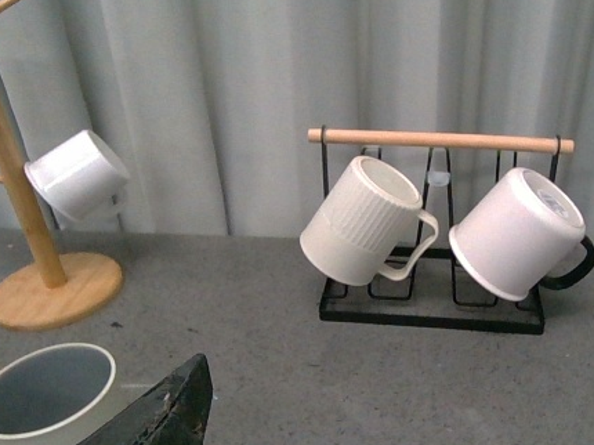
Input: how far do I still have to push forward to be even with the cup
Output: 19.3 centimetres.
Input: How should I move, left or right, to get my gripper in line with the cup?
Output: Left.
